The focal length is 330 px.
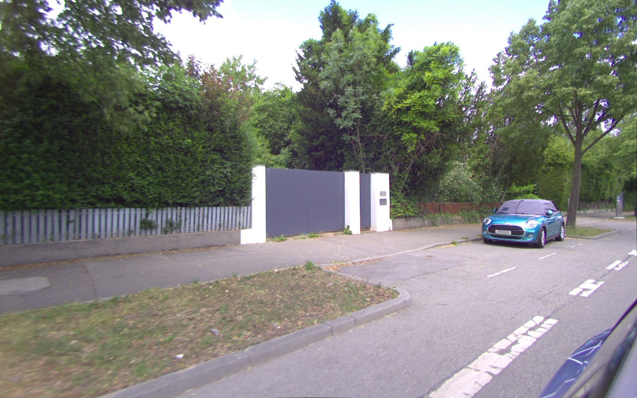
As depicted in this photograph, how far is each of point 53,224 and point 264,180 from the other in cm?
464

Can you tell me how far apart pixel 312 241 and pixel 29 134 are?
21.5ft

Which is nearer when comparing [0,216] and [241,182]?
[0,216]

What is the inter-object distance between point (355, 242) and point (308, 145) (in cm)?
689

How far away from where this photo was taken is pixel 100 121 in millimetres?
6375

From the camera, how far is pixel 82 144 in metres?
6.20

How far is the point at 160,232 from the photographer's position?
24.3ft

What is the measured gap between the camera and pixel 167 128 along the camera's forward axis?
7253 mm

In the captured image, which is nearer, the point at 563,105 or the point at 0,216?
the point at 0,216

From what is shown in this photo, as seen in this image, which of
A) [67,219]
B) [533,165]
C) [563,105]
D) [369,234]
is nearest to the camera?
[67,219]

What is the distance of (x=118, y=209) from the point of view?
6.83 metres

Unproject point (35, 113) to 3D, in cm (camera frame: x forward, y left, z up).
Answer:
(585, 495, 140)

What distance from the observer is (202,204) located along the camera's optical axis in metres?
7.99

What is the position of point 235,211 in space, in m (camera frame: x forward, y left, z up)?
(8.53, 2.03, -0.39)

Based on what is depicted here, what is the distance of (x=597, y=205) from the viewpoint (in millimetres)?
30576

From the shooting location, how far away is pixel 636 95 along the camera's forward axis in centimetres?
1175

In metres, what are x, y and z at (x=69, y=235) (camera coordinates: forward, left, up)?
(6.30, 4.68, -0.74)

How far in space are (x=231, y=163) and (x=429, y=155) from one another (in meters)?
7.86

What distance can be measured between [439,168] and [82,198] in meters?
11.6

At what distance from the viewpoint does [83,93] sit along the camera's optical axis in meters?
5.32

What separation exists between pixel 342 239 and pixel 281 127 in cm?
937

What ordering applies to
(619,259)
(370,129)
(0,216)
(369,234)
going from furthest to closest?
(370,129), (369,234), (619,259), (0,216)

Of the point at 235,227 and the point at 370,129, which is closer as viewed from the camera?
the point at 235,227
